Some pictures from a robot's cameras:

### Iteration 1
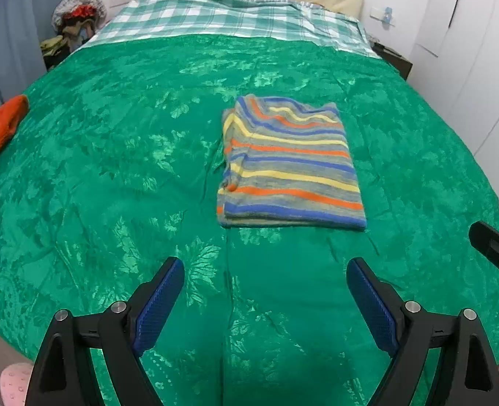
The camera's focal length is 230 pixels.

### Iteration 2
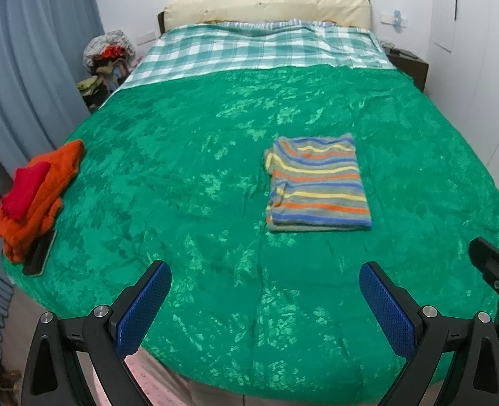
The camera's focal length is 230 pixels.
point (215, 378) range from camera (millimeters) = 252
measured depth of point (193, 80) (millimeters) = 1022
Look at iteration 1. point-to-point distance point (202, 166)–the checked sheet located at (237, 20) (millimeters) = 1156
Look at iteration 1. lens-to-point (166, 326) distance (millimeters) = 188
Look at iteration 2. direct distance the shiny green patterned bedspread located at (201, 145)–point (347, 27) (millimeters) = 1473
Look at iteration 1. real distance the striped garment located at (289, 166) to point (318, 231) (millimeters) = 96
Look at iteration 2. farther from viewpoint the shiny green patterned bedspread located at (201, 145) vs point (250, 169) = shiny green patterned bedspread located at (201, 145)
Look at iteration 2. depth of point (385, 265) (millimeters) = 319
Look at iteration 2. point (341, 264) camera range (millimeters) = 337
